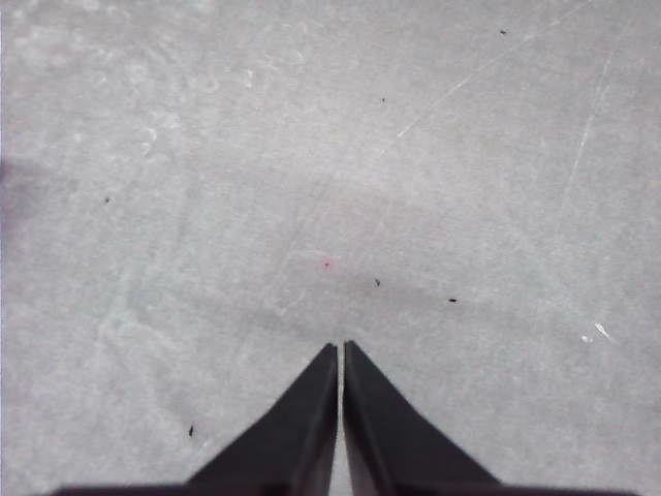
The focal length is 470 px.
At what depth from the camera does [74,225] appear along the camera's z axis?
317 mm

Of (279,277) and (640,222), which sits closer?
(279,277)

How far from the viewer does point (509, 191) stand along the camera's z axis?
35.5 cm

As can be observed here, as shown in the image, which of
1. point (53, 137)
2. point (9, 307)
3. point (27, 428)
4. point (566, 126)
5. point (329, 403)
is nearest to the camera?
point (329, 403)

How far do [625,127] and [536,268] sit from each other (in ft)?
0.51

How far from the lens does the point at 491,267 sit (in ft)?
1.09

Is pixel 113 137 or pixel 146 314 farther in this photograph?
pixel 113 137

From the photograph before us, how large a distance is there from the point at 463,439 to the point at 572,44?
343 mm

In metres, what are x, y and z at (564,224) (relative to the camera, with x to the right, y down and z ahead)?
(0.168, -0.016, 0.350)

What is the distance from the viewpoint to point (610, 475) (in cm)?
29.3

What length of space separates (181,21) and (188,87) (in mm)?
65

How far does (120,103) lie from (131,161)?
5.1cm

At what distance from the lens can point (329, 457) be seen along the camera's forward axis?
101 millimetres

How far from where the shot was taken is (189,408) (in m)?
0.28

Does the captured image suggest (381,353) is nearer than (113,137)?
Yes

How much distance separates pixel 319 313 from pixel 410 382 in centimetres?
7.4

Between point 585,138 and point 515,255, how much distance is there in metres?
0.12

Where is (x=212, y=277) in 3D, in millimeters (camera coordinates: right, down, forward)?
(-85, 21, 313)

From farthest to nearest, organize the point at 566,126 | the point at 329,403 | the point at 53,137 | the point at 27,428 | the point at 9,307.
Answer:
the point at 566,126, the point at 53,137, the point at 9,307, the point at 27,428, the point at 329,403

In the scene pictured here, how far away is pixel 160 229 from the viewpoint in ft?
1.05

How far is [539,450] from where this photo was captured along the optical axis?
0.29m

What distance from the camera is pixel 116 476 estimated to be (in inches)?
10.61

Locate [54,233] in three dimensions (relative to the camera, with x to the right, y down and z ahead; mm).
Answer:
(-190, -9, 314)
